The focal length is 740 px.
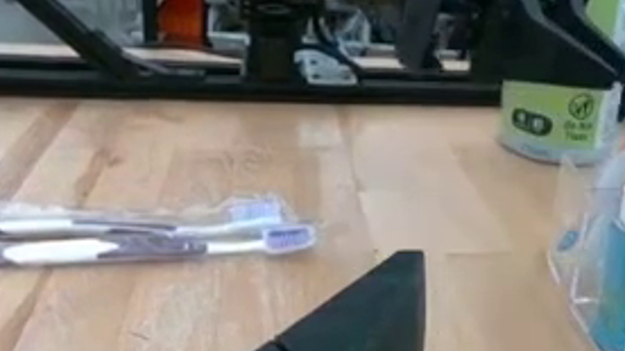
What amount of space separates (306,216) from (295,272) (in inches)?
2.87

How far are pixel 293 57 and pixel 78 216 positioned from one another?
0.998 feet

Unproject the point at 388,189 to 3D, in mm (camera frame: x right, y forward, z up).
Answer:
(60, 573, -11)

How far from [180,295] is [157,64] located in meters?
0.386

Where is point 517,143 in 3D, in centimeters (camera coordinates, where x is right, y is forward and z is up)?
(18.2, 63.5, 2.8)

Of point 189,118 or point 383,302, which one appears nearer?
point 383,302

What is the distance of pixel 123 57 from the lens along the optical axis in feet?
2.440

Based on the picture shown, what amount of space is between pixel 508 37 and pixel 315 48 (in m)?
0.394

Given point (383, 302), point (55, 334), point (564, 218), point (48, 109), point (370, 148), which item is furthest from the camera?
point (48, 109)

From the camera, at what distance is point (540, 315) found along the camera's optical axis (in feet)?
1.359

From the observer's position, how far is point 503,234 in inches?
19.85

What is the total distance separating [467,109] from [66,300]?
0.452 meters

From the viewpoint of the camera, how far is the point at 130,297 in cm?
43.7

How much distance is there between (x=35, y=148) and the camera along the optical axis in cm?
62.8

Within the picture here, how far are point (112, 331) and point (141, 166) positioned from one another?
211 millimetres

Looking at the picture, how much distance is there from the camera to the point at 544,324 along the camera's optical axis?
407 millimetres

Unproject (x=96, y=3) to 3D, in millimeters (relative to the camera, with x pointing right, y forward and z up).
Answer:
(-803, 3046, 664)

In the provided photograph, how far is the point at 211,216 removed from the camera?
52.1 centimetres

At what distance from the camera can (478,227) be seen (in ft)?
1.688

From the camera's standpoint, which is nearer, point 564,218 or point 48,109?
point 564,218

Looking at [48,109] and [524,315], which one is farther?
[48,109]

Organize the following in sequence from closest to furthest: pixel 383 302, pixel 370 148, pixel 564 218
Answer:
pixel 383 302 → pixel 564 218 → pixel 370 148

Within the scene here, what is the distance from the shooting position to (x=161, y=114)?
709mm
